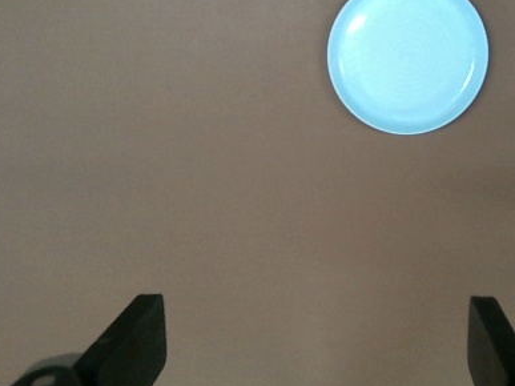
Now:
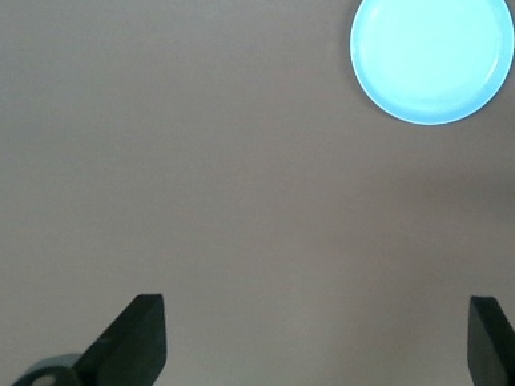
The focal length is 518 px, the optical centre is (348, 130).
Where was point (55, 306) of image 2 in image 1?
[76, 336]
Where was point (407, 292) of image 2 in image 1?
[410, 301]
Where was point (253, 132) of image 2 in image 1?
[245, 155]
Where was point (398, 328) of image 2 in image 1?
[404, 338]
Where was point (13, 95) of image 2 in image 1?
[24, 138]
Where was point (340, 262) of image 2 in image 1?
[340, 276]
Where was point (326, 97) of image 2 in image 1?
[312, 116]
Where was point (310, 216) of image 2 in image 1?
[308, 232]
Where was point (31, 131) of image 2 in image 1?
[42, 170]
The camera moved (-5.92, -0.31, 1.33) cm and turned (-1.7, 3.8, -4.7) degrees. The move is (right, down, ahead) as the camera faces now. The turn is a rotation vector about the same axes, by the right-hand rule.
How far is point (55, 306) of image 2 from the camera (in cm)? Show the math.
In image 1: (76, 336)
Lens distortion: small
Without the rotation = (76, 336) rotated by (1.7, -3.8, 4.7) degrees = (18, 301)
Shift in x = 18 - 55 = -37 px
Pixels from centre = 18 - 348 = -330 px
Depth = (focal length * move right - pixels from centre * move ahead) / shift = (518 * (-5.92) - (-330) * 1.33) / (-37) = (-3066.56 - (-438.9)) / (-37) = -2627.66 / (-37) = 71.0 cm
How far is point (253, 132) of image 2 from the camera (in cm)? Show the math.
In image 1: (245, 155)
Lens distortion: small
Without the rotation = (245, 155) rotated by (1.7, -3.8, 4.7) degrees = (208, 130)
Shift in x = 208 - 253 = -45 px
Pixels from centre = 208 - 348 = -140 px
Depth = (focal length * move right - pixels from centre * move ahead) / shift = (518 * (-5.92) - (-140) * 1.33) / (-45) = (-3066.56 - (-186.2)) / (-45) = -2880.36 / (-45) = 64.0 cm
